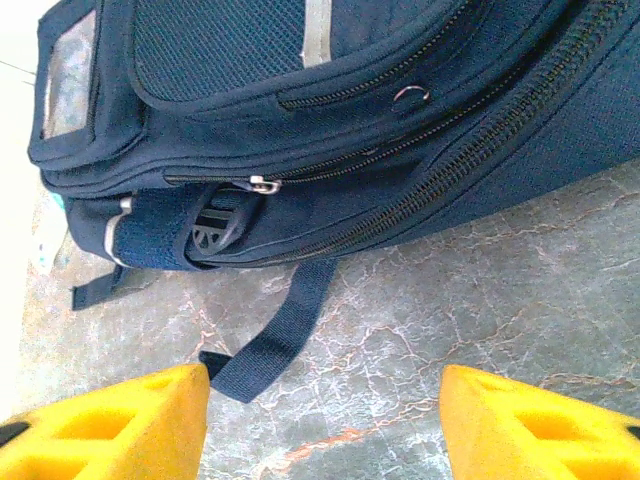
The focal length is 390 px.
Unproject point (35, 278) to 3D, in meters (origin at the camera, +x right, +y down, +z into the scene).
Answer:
(-0.395, 0.057, 0.530)

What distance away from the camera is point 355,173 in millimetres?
162

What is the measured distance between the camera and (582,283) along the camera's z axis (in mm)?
136

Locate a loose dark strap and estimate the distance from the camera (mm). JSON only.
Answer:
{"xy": [275, 340], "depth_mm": 215}

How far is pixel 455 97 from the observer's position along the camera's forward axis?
0.13 metres

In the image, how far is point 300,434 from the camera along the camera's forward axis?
20.6cm

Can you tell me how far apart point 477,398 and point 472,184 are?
7.9 cm

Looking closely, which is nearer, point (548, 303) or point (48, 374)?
point (548, 303)

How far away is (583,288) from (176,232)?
17.9cm

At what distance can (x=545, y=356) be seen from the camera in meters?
0.14

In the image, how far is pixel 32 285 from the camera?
53.6 cm

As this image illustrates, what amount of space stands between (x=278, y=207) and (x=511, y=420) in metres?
0.14

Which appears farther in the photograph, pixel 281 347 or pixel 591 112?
pixel 281 347

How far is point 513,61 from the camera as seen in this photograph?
117 millimetres

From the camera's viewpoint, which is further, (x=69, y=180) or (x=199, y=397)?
(x=69, y=180)

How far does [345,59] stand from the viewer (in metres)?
0.12

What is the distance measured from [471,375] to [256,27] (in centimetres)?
12.8

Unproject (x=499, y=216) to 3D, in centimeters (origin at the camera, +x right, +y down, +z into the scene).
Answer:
(7.1, -0.8, 15.7)
